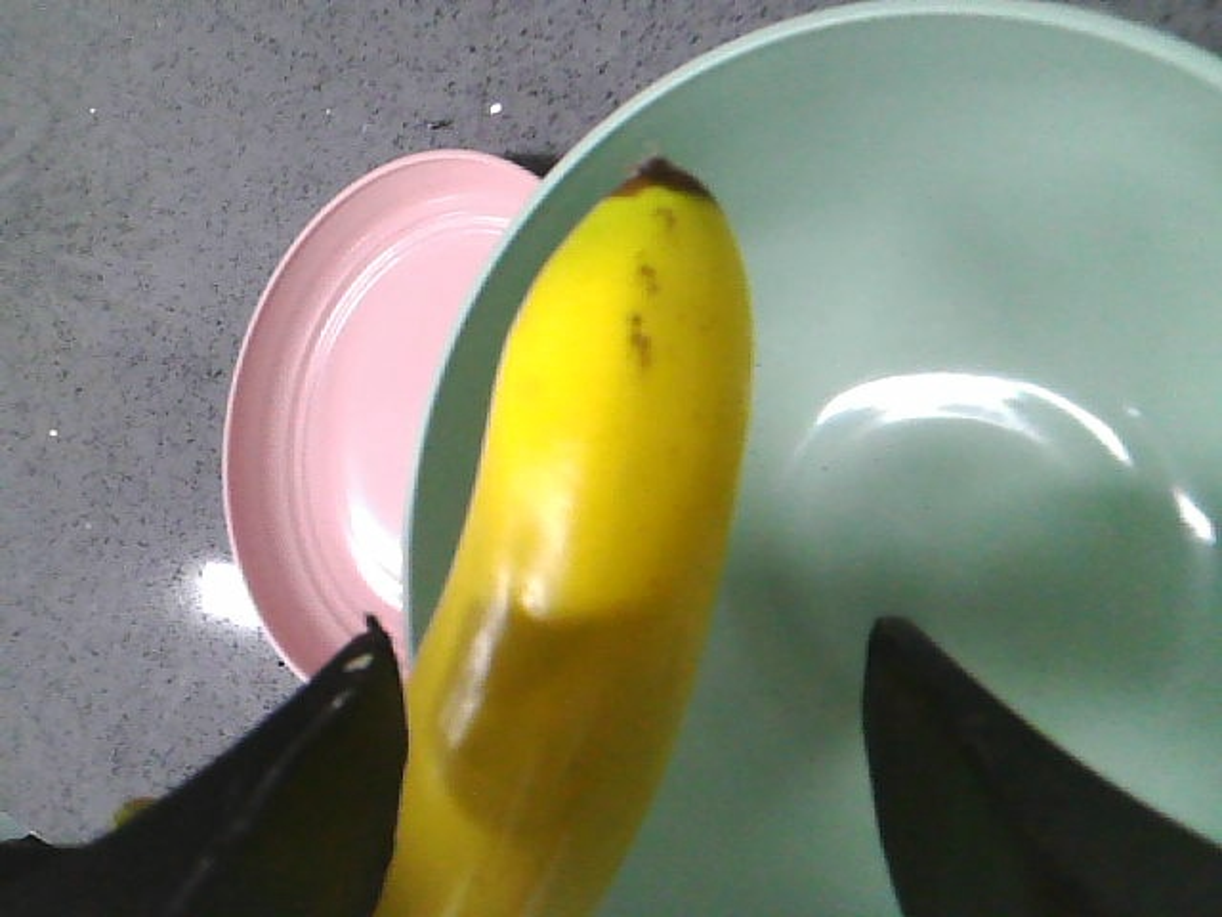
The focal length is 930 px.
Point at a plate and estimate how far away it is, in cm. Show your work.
Position in the image: (354, 323)
Edge pixels: (278, 651), (421, 153)
Size in the image = √((421 − 278)² + (651 − 153)²) = 518 px
Actual size ≈ 19.3 cm
Depth = focal length × actual size ÷ size in the image = 930 × 19.3 ÷ 518 = 34.7 cm
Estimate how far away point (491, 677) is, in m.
0.121
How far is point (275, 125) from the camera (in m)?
0.449
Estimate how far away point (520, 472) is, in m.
0.122
